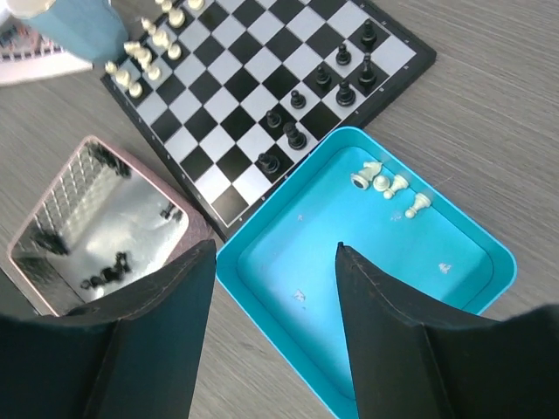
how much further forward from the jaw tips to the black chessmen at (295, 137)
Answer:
17.8 centimetres.
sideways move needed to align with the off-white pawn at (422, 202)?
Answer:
13.1 centimetres right.
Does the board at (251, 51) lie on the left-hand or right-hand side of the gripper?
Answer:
Left.
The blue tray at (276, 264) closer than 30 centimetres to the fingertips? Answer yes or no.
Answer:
Yes.
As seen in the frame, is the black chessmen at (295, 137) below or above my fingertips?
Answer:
Above.
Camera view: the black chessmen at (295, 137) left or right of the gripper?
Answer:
Right.
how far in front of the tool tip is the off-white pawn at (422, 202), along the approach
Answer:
12.2 centimetres.
